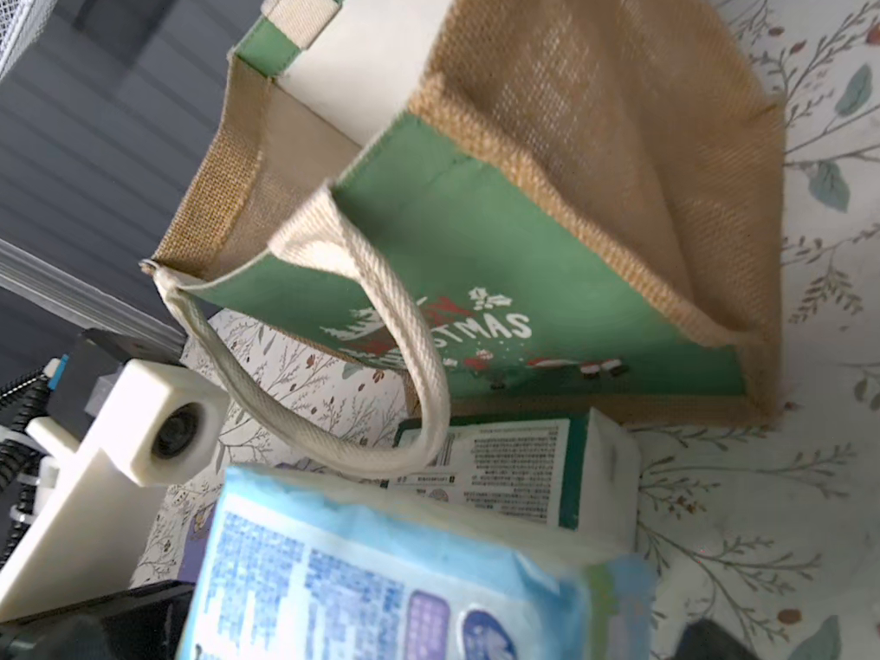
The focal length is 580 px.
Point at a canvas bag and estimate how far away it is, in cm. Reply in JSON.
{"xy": [487, 184], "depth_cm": 18.1}
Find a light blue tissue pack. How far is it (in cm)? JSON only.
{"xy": [417, 646], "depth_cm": 11.2}
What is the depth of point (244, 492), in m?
0.146
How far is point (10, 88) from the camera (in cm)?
64.7
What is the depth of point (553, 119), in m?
0.194
